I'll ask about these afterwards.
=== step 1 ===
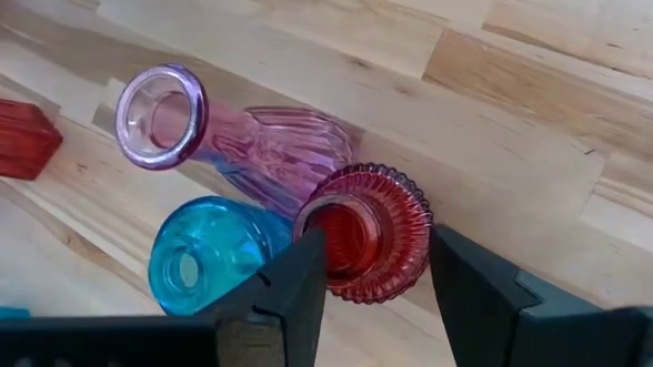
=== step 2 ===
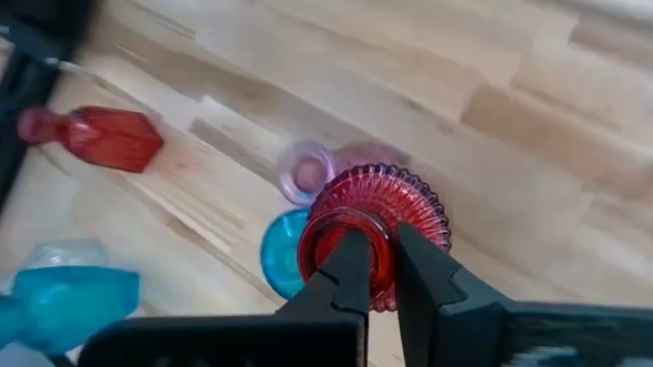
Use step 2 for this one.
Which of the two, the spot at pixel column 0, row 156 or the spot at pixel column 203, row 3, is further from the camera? Looks like the spot at pixel column 0, row 156.
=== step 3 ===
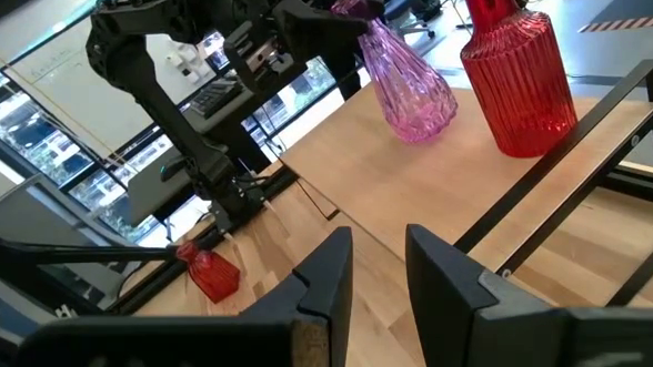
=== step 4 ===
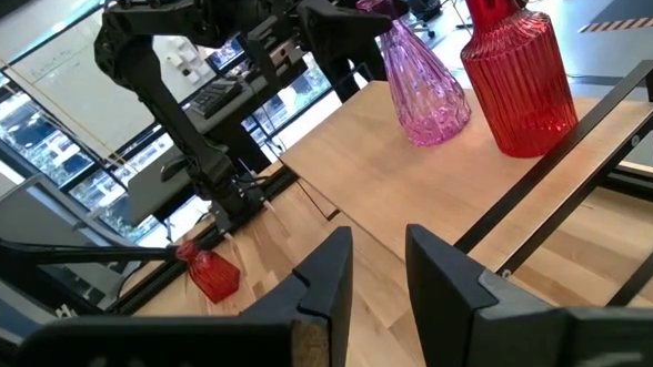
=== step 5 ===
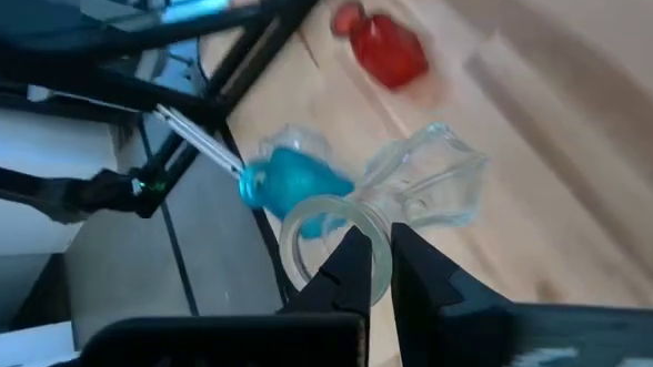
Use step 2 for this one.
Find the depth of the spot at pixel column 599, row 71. I'd say 26.2 centimetres.
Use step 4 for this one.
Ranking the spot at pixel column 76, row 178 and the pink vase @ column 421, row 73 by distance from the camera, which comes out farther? My answer is the spot at pixel column 76, row 178.
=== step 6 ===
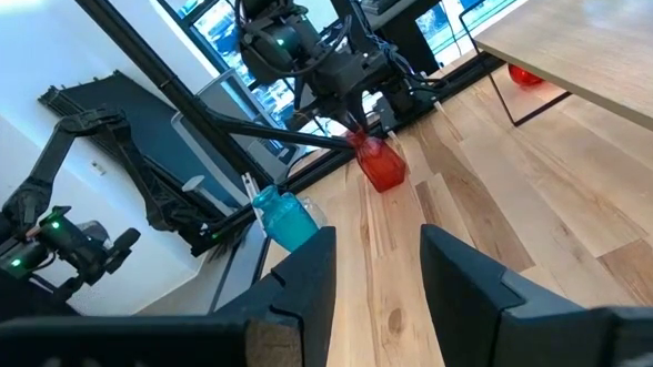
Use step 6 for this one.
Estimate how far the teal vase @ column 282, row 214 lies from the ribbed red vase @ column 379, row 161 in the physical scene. Looks like 17.5 centimetres.
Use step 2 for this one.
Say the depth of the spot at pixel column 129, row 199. Close to 43.0 centimetres.
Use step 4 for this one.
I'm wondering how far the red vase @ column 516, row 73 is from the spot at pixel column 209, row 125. The distance is about 102.4 centimetres.
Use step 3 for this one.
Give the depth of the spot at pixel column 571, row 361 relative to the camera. Roughly 3.7 centimetres from the viewpoint.
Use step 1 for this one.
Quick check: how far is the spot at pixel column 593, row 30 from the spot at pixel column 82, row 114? Close to 39.5 centimetres.
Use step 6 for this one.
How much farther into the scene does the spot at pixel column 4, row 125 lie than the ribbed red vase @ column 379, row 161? Estimated 197.9 centimetres.
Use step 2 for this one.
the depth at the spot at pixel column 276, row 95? Maybe 36.4 centimetres.
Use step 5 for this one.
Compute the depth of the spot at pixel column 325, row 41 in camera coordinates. 47.6 centimetres or so.
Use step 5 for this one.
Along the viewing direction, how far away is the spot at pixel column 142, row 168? That's 70.3 centimetres.
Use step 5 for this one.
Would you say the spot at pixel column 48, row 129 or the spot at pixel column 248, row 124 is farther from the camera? That would be the spot at pixel column 48, row 129.
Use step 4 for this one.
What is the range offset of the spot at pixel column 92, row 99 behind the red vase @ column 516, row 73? Estimated 261.2 centimetres.
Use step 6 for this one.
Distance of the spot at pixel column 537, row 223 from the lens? Close to 36.1 centimetres.
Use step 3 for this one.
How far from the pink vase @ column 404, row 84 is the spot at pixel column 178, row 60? Roughly 299.5 centimetres.
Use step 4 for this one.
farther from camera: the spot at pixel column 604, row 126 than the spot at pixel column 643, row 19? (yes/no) no
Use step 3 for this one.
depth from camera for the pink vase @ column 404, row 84 I'd say 32.8 centimetres.
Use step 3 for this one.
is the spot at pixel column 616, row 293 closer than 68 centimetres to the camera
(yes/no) yes
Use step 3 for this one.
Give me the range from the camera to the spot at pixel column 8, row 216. Its depth is about 161.2 centimetres.
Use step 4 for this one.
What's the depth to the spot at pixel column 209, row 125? About 112.3 centimetres from the camera.
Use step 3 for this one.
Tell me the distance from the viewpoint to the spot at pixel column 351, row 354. Approximately 40.2 centimetres.
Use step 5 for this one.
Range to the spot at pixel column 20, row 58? 39.6 centimetres from the camera.
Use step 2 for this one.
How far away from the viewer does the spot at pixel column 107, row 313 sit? It's roughly 37.8 centimetres from the lens.
